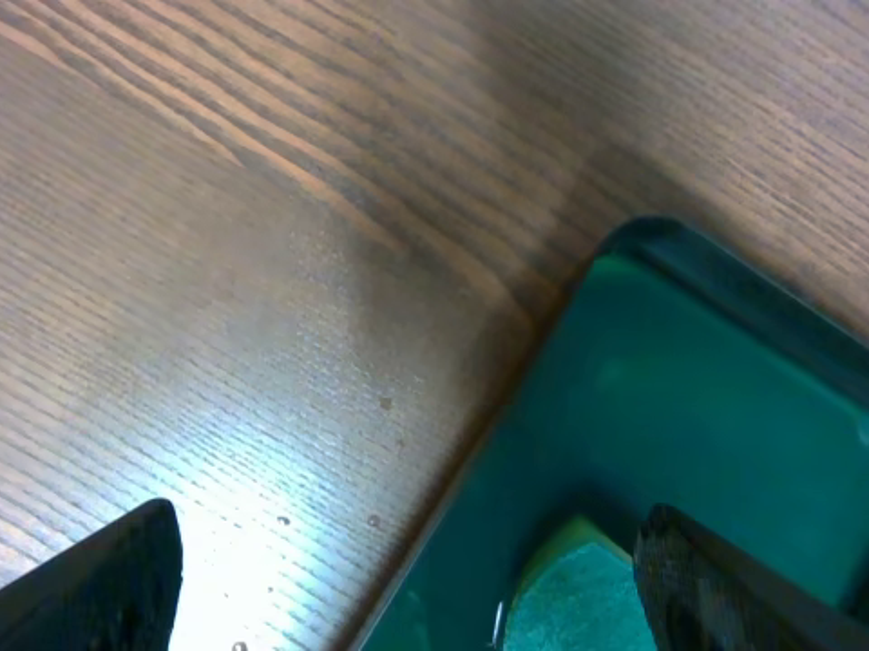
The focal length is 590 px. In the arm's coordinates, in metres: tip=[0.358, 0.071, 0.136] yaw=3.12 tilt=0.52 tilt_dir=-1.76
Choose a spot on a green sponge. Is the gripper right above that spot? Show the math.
Green sponge: pixel (576, 608)
Spot straight below the gripper: (370, 428)
Gap right in the image ≈ 0.076 m
Gap up in the image ≈ -0.063 m
Image right, in the arm's axes = (cos(yaw), sin(yaw)) = (cos(3.12), sin(3.12)) = (-1.000, 0.022)
Image up, in the arm's axes = (-sin(yaw), cos(yaw)) = (-0.022, -1.000)
Move = gap right × image right + gap up × image up = 0.076 × (-1.000, 0.022) + (-0.063) × (-0.022, -1.000) = (-0.075, 0.065) m
Target = tip + move = (0.358, 0.071) + (-0.075, 0.065) = (0.283, 0.136) m
Length of the move = √((-0.075)² + 0.065²) = 0.099 m
Lined up (within 0.02 m)? 0.099 ≥ 0.02, so no
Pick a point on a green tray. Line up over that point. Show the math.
Green tray: pixel (705, 404)
Spot straight below the gripper: (370, 428)
Gap right in the image ≈ 0.143 m
Gap up in the image ≈ 0.011 m
Image right, in the arm's axes = (cos(yaw), sin(yaw)) = (cos(3.12), sin(3.12)) = (-1.000, 0.022)
Image up, in the arm's axes = (-sin(yaw), cos(yaw)) = (-0.022, -1.000)
Move = gap right × image right + gap up × image up = 0.143 × (-1.000, 0.022) + 0.011 × (-0.022, -1.000) = (-0.143, -0.008) m
Target = tip + move = (0.358, 0.071) + (-0.143, -0.008) = (0.215, 0.063) m
Length of the move = √((-0.143)² + (-0.008)²) = 0.143 m
Lined up before moving (within 0.02 m)? 0.143 ≥ 0.02, so no
